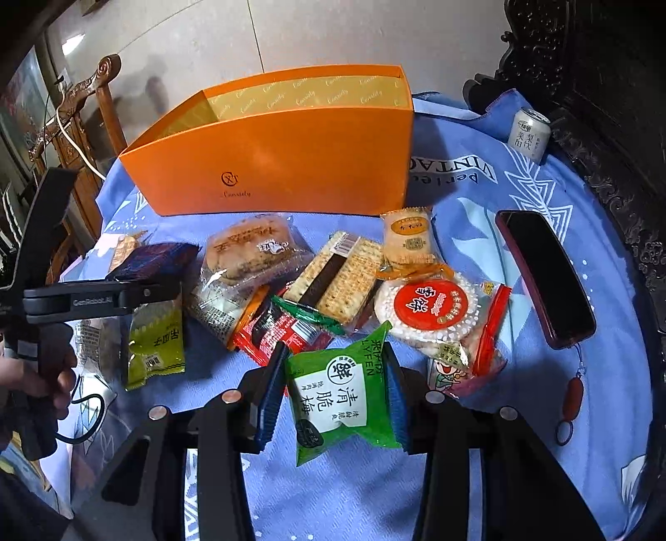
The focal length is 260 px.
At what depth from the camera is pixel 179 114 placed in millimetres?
282

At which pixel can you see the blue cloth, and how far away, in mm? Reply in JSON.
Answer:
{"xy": [458, 217], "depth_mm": 233}

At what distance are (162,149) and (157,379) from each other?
22.9cm

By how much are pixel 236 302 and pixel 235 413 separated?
5.65 inches

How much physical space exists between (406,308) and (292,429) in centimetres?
11.5

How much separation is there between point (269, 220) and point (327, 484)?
22.2 cm

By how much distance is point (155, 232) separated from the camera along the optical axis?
0.942 feet

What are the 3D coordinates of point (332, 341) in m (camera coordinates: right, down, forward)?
(-0.001, 0.044, 0.191)

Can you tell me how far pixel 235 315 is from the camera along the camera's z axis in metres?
0.198

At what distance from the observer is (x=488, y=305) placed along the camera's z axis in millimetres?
153

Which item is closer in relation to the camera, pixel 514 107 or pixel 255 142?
pixel 255 142

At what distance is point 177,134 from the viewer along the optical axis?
0.183m

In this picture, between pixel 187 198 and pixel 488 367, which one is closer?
pixel 488 367

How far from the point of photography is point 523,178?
27.5cm

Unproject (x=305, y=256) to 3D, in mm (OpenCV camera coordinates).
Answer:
(-22, -21, 203)

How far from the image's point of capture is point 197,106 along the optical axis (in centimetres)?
31.1

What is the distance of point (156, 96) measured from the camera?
1.282 feet

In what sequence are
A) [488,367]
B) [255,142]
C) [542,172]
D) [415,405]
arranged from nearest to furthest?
[415,405] → [488,367] → [255,142] → [542,172]
